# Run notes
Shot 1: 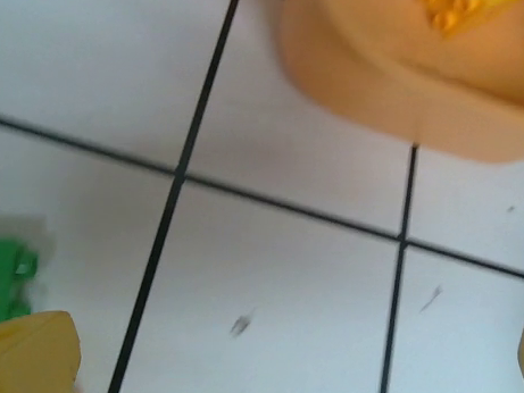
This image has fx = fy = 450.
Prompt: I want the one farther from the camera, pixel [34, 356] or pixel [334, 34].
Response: pixel [334, 34]

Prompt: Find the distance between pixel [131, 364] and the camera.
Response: 15.9 cm

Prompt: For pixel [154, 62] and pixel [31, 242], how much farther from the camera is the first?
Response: 2.5 cm

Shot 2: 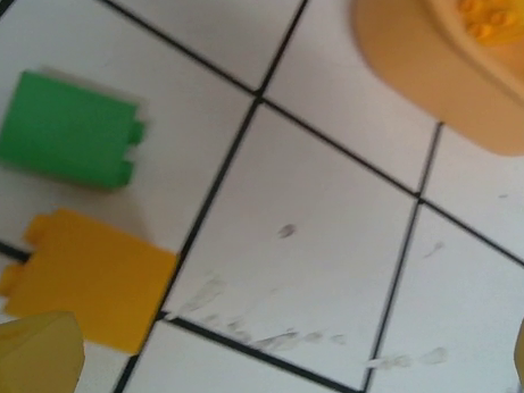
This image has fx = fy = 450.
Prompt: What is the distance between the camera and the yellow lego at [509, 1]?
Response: 23.6 cm

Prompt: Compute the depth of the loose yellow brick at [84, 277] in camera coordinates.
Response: 14.5 cm

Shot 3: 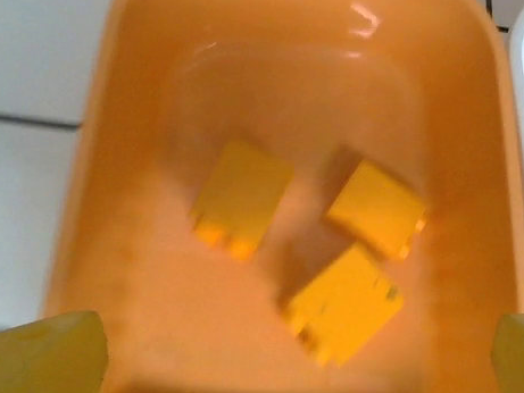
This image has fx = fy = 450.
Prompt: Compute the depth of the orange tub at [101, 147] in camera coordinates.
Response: 17.0 cm

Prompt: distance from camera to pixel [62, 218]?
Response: 15.4 cm

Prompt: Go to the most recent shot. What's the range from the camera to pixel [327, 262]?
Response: 21.6 cm

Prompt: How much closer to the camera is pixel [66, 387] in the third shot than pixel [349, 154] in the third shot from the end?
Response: 11.2 cm

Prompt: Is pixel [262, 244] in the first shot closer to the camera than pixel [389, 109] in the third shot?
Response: yep

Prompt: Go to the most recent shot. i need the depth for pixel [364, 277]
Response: 18.4 cm

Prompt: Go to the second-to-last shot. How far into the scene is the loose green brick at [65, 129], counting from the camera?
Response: 15.3 cm

